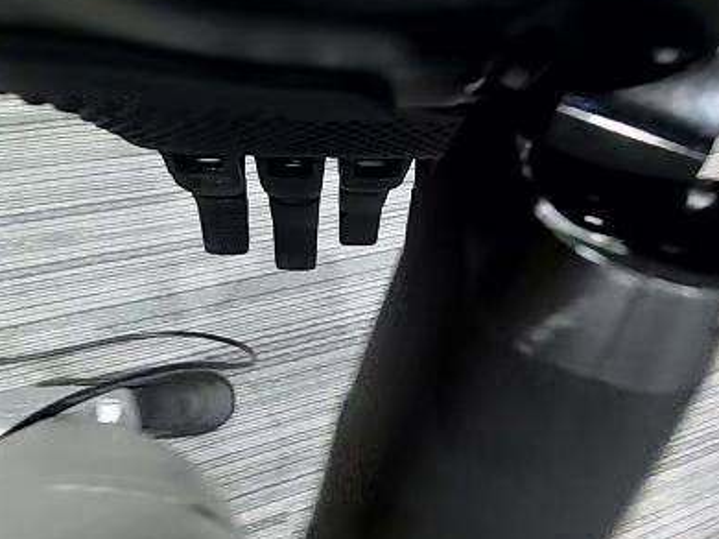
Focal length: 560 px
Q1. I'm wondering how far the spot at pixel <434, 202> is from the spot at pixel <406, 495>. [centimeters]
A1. Estimated: 3.5 centimeters.

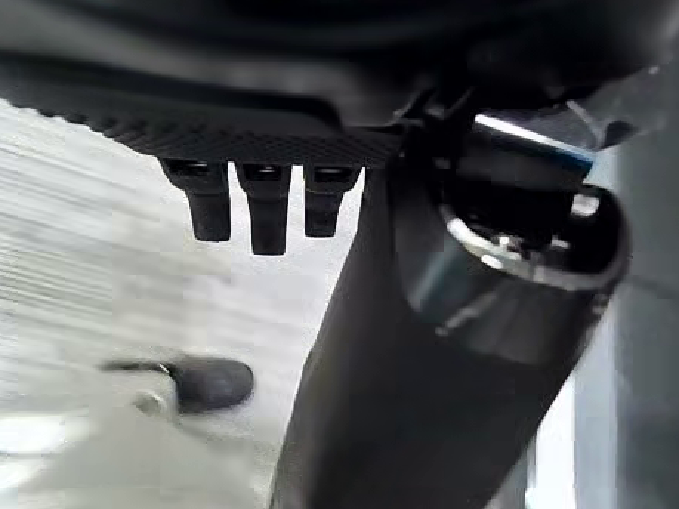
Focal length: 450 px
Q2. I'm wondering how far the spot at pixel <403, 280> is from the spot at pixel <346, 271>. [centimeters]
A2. Estimated: 1.7 centimeters.

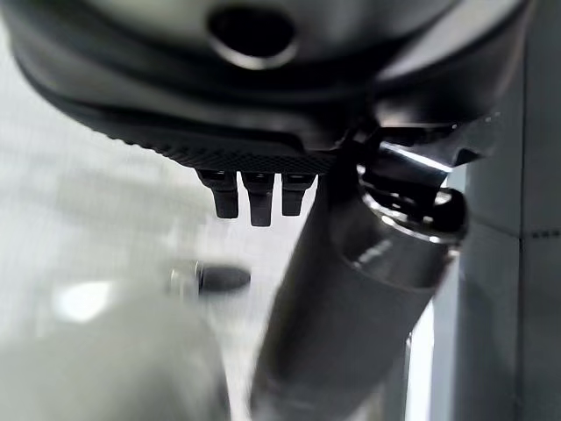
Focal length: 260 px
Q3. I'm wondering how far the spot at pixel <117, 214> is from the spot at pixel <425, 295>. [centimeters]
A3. Estimated: 61.4 centimeters.

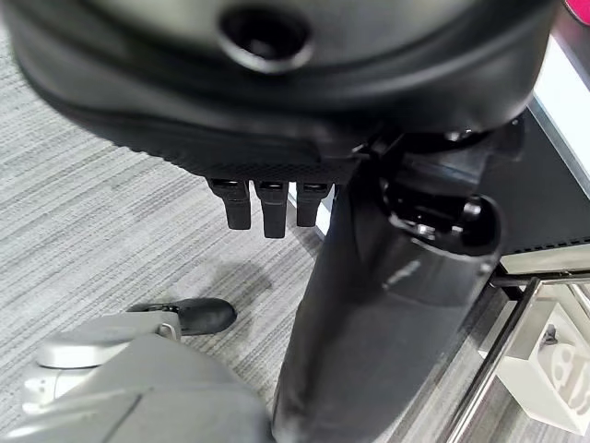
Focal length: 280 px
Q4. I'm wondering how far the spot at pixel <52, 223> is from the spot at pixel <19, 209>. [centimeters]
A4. Estimated: 6.1 centimeters.

